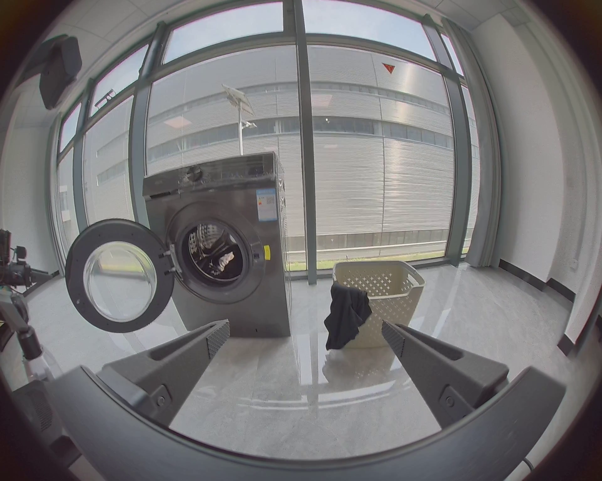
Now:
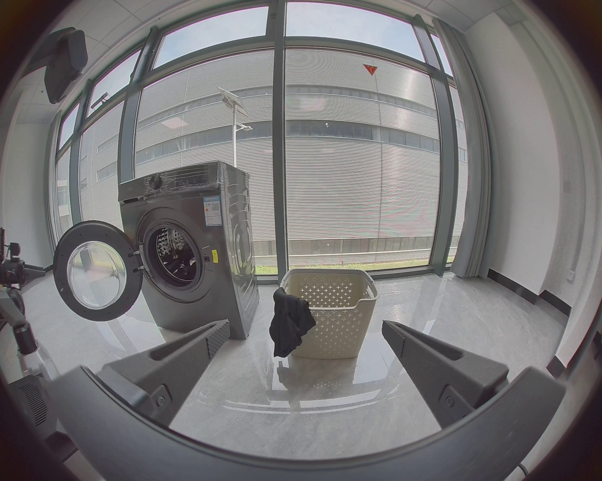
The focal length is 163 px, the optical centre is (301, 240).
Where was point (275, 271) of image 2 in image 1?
[303, 267]
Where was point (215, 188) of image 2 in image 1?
[271, 180]
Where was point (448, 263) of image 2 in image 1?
[463, 254]
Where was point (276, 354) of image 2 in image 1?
[329, 347]
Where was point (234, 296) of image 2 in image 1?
[284, 293]
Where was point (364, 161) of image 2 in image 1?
[387, 157]
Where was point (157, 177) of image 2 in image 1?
[197, 168]
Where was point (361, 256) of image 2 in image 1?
[384, 249]
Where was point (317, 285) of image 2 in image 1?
[359, 277]
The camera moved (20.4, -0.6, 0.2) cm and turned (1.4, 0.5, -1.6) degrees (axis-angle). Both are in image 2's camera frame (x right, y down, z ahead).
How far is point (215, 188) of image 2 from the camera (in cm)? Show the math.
Same point in image 1: (271, 180)
Lens distortion: too large to triangulate
Estimated depth ≈ 52.7 cm
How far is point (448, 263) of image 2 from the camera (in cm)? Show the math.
Same point in image 1: (463, 254)
Lens distortion: too large to triangulate
Estimated depth ≈ 132.1 cm
